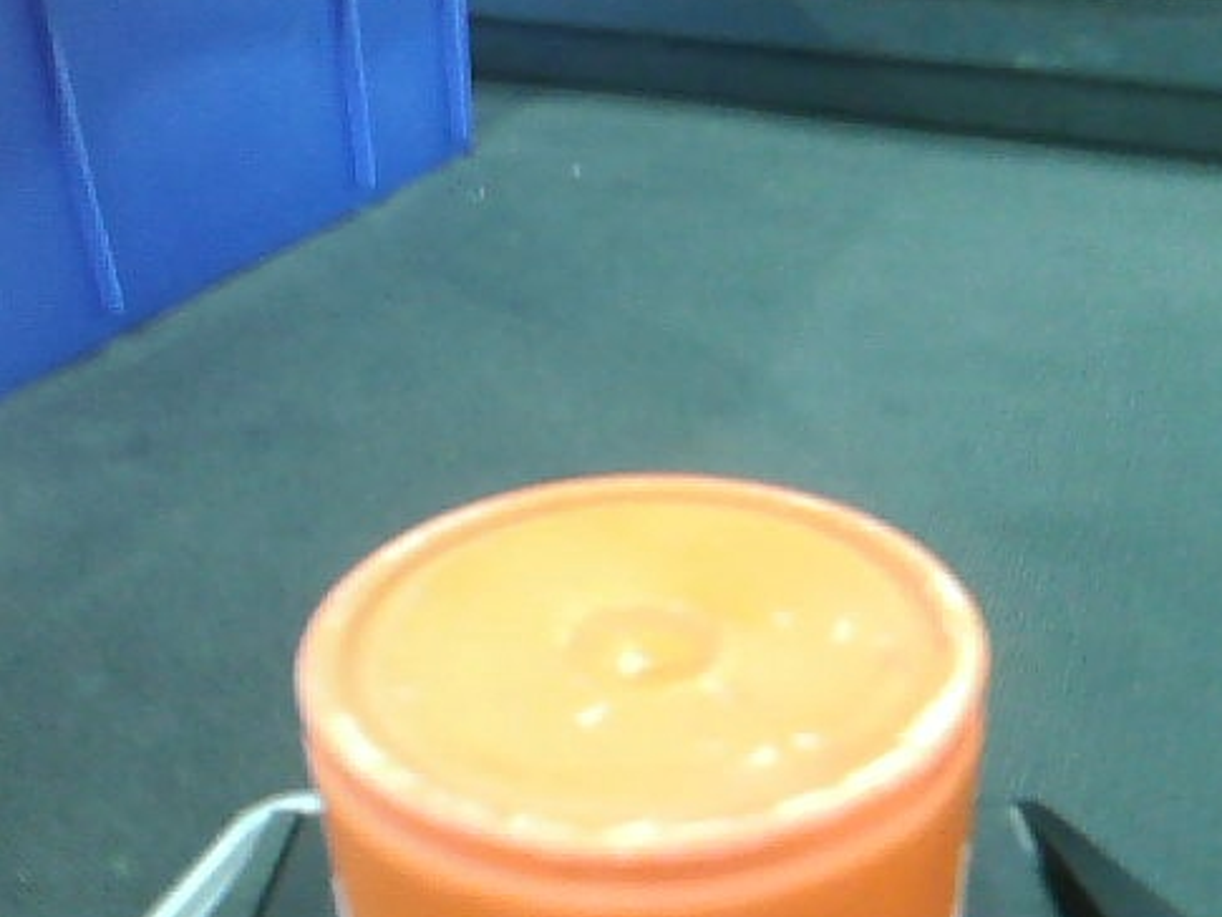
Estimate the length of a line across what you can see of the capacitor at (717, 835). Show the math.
Physical size ≈ 3.7 cm
Edges: (328, 835), (968, 835)
Size in the image = 968 - 328 = 640 px
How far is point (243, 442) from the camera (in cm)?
46.8
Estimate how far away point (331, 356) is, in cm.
53.1
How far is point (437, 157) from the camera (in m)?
0.731
